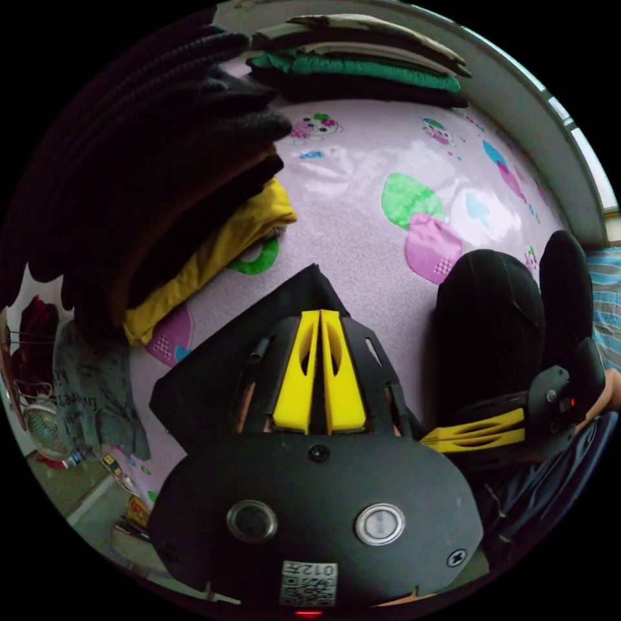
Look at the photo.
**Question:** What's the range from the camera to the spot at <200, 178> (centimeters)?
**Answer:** 9 cm

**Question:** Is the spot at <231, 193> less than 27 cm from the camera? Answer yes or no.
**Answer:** yes

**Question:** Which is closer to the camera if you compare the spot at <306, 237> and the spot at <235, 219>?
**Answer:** the spot at <235, 219>

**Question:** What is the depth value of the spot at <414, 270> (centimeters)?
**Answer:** 23 cm

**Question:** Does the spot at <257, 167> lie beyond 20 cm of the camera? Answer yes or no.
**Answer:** no

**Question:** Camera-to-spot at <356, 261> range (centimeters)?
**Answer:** 23 cm

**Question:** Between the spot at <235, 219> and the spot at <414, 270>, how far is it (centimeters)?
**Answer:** 24 cm

